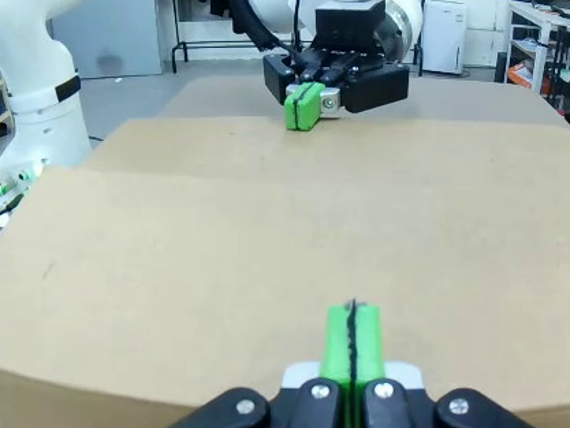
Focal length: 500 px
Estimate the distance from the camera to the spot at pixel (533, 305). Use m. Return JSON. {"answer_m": 0.174}
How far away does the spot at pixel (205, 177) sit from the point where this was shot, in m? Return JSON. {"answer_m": 0.292}
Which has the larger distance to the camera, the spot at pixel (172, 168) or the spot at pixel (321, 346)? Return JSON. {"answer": "spot at pixel (172, 168)"}
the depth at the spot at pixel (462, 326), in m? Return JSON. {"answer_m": 0.170}
